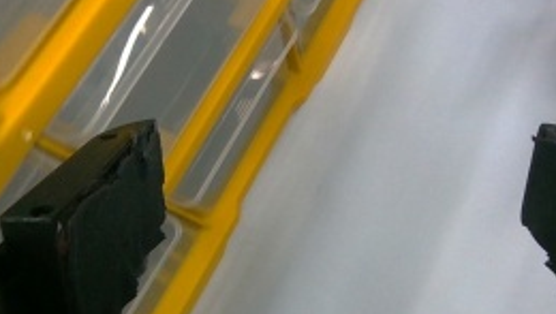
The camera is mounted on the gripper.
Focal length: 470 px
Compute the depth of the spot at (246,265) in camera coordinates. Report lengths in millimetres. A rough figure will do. ~315 millimetres.
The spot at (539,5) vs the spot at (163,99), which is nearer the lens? The spot at (163,99).
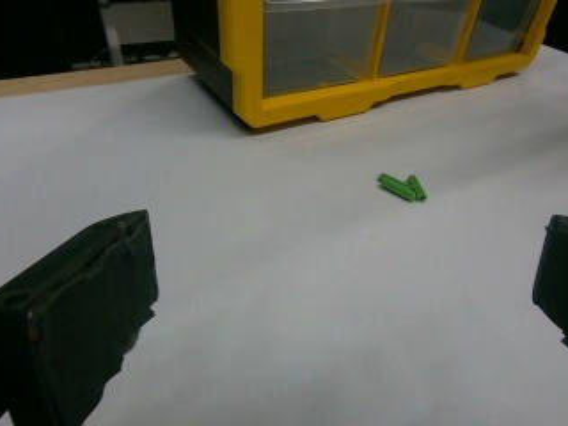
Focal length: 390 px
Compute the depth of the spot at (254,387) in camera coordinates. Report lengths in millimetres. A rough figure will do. ~161 millimetres.
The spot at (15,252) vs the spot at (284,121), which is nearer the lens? The spot at (15,252).
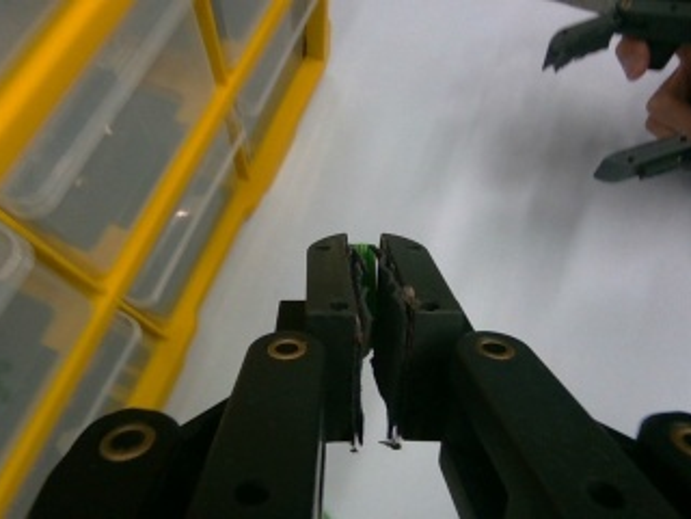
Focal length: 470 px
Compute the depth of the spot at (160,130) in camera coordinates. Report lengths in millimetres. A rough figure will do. ~201 millimetres.
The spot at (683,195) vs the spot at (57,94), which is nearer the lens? The spot at (57,94).
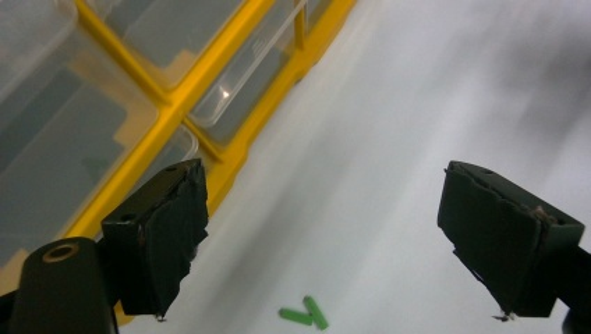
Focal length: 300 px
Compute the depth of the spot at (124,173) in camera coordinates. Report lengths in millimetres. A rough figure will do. ~142 millimetres.
